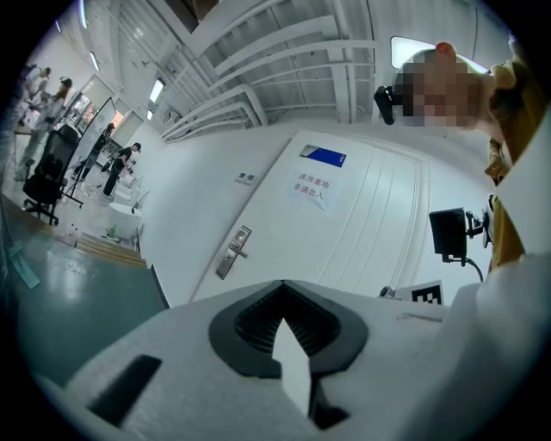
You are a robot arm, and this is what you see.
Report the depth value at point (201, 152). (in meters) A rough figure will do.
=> about 1.71m
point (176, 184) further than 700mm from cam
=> yes
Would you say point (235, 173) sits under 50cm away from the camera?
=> no
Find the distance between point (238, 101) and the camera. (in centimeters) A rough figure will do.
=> about 114cm
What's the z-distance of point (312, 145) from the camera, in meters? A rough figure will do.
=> about 0.83m
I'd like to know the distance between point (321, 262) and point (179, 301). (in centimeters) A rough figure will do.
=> about 120cm
